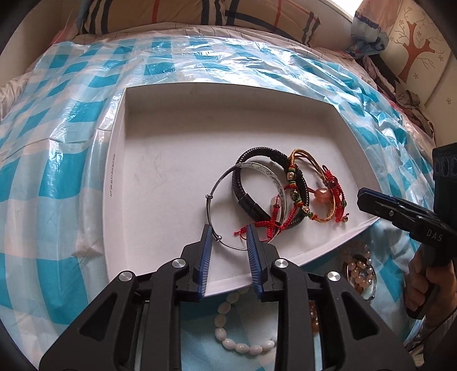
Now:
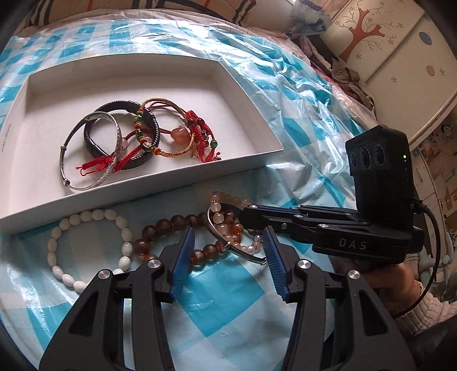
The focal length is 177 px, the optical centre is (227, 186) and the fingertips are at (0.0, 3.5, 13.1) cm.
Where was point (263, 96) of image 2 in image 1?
[372, 153]
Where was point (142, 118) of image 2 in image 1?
[294, 176]
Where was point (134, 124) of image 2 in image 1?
[289, 183]
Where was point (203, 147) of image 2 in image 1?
[340, 209]
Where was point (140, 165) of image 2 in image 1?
[292, 227]
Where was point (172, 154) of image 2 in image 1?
[324, 220]
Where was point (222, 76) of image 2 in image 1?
[339, 125]
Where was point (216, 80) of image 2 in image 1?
[331, 127]
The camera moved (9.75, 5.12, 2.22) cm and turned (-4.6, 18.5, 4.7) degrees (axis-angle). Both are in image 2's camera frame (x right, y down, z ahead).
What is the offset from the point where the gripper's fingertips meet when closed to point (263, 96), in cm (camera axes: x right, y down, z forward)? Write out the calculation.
Match in image 1: (372, 153)
Lens distortion: significant, but it mostly cancels in the depth
Without the rotation = (372, 153) rotated by (4.6, -18.5, -4.7) degrees = (293, 137)
Disparity in y = 137 - 96 = 41 px
Pixels from centre = 137 - 186 = -49 px
Depth = (focal length * move down - pixels from centre * move ahead) / disparity = (177 * 5.12 - (-49) * 2.22) / 41 = (906.24 - (-108.78)) / 41 = 1015.02 / 41 = 24.8 cm
Right of the camera ≈ 5.7 cm
Down from the camera ≈ -14.1 cm
From the fingertips = (right, down, depth) - fingertips = (5.7, -14.1, 24.8) - (0.0, 3.5, 13.1) = (5.7, -17.6, 11.7) cm
Between the fingers? no
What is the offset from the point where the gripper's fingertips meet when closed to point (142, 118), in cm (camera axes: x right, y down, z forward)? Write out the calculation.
Match in image 1: (294, 176)
Lens distortion: too large to triangulate
Depth by eye ≈ 15.3 cm
Right of the camera ≈ -8.5 cm
Down from the camera ≈ -6.8 cm
From the fingertips = (right, down, depth) - fingertips = (-8.5, -6.8, 15.3) - (0.0, 3.5, 13.1) = (-8.5, -10.3, 2.2) cm
Between the fingers? no
